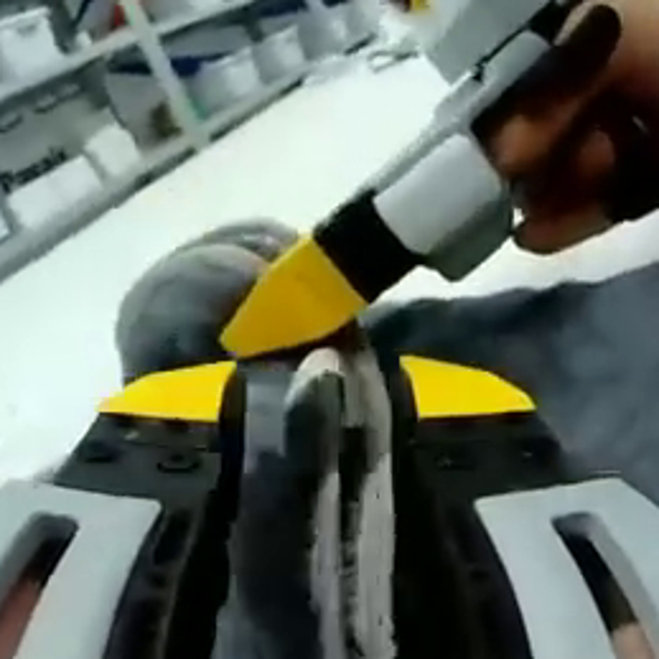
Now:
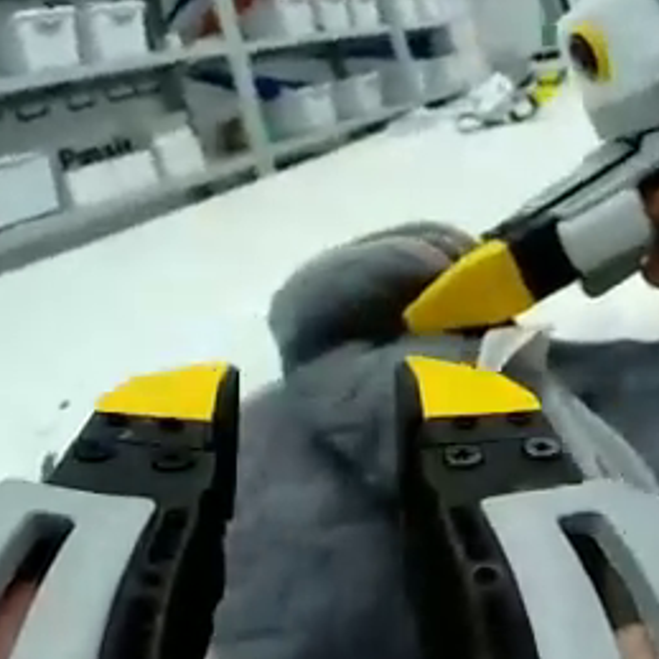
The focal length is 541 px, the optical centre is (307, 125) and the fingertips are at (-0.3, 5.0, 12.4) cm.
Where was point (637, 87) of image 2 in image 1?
[460, 6]
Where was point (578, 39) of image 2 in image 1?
out of view
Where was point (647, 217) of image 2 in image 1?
[492, 166]
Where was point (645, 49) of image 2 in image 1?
out of view
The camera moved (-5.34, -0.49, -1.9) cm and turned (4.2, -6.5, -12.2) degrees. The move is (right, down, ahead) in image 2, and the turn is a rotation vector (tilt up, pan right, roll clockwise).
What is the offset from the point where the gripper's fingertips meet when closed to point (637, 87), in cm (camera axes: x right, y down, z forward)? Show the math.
Match in image 1: (460, 6)
Lens distortion: too large to triangulate
Depth ≈ 19.5 cm
Right of the camera ≈ 13.8 cm
Down from the camera ≈ -1.6 cm
From the fingertips = (right, down, depth) - fingertips = (13.8, -1.6, 19.5) - (-0.3, 5.0, 12.4) = (14.1, -6.6, 7.1) cm
Would closing now pinch that exact spot? no
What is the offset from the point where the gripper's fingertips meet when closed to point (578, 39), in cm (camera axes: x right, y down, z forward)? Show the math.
Match in image 1: out of view, so can't triangulate
Depth ≈ 22.3 cm
Right of the camera ≈ 12.4 cm
Down from the camera ≈ -3.9 cm
From the fingertips = (right, down, depth) - fingertips = (12.4, -3.9, 22.3) - (-0.3, 5.0, 12.4) = (12.7, -8.9, 9.9) cm
Would closing now pinch that exact spot? no
